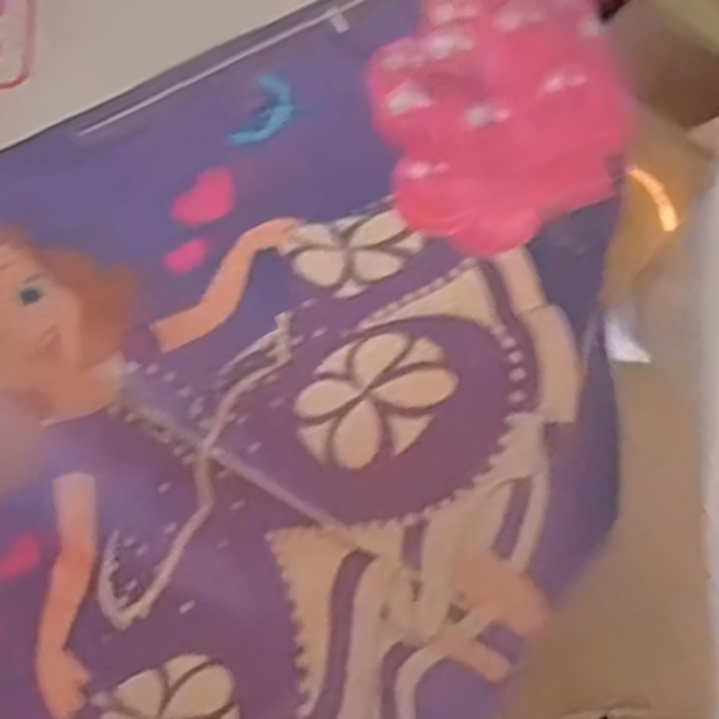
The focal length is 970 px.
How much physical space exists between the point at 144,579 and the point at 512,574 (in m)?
0.183

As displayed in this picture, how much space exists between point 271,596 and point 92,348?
16.3 cm

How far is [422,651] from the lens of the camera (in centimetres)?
48.0

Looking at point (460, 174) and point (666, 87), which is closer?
point (460, 174)

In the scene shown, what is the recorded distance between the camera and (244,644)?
1.582 feet

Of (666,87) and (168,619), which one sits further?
(666,87)

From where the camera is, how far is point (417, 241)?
1.816ft

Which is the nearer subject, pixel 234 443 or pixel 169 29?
pixel 234 443

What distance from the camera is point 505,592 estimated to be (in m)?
0.492

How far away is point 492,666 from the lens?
0.494m

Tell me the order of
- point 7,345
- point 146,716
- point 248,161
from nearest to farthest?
point 146,716 → point 7,345 → point 248,161

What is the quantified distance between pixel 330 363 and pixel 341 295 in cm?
4.0

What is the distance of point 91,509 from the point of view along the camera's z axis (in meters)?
0.500

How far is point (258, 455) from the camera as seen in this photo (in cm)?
51.2

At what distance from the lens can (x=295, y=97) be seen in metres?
0.584

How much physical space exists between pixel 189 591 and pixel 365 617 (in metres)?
0.088

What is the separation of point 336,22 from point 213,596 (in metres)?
0.351

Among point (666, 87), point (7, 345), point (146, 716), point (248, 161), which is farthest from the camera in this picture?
point (666, 87)

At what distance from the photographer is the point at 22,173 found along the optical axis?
0.572m

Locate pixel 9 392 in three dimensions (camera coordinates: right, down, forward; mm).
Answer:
(-188, 18, 510)

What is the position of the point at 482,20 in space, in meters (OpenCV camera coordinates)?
(0.077, -0.213, 0.605)

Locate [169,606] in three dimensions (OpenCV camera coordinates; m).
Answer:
(-0.095, 0.122, 0.488)

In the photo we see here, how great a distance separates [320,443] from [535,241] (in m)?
0.168
